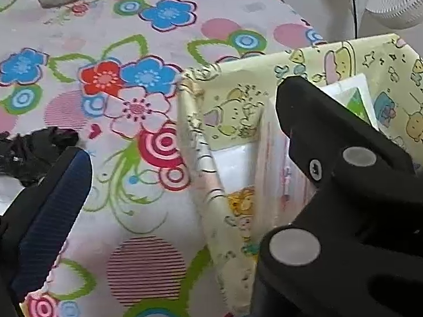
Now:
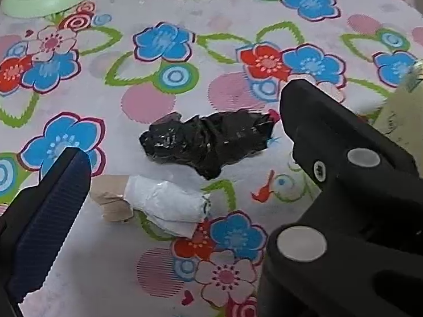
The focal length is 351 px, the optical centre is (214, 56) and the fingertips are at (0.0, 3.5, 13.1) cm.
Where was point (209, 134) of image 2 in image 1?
[22, 150]
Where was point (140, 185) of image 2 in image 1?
out of view
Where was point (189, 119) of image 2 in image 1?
[14, 137]
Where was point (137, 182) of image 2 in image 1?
out of view
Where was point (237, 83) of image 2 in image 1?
[71, 100]
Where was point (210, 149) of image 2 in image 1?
[21, 162]
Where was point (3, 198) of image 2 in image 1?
out of view
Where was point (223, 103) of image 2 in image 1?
[55, 120]
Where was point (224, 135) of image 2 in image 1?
[33, 150]
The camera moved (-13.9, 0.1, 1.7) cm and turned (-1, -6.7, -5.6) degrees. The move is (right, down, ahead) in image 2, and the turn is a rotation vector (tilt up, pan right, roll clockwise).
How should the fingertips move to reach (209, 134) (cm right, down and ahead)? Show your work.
Same point in image 1: (22, 150)
Lens distortion: too large to triangulate
Depth by eye ~ 26.9 cm
Right of the camera = (x - centre x) * depth / focal length = (209 - 214) * 26.9 / 351 = -0.4 cm
Down from the camera = (y - centre y) * depth / focal length = (134 - 56) * 26.9 / 351 = 6.0 cm
Offset = (right, down, depth) - fingertips = (-0.4, 6.0, 26.9) - (0.0, 3.5, 13.1) = (-0.4, 2.5, 13.8) cm
Between the fingers? no
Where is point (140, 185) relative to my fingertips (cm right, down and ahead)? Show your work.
Same point in image 1: out of view, so can't triangulate
Depth by eye ~ 24.1 cm
Right of the camera ~ -5.5 cm
Down from the camera ~ 9.5 cm
Offset = (right, down, depth) - fingertips = (-5.5, 9.5, 24.1) - (0.0, 3.5, 13.1) = (-5.5, 6.0, 11.0) cm
Between the fingers? no
